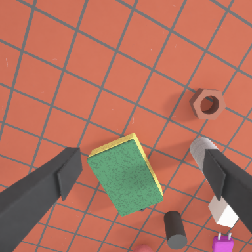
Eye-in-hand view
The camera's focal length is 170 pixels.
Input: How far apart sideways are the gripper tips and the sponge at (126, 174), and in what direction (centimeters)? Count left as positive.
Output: +2.6
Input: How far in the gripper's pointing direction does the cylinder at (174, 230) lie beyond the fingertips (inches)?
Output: 2.9
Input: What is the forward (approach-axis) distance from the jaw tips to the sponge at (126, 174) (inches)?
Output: 3.3
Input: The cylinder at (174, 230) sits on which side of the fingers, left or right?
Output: right
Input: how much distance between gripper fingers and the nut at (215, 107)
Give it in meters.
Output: 0.145
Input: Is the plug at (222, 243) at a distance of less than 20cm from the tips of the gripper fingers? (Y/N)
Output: N
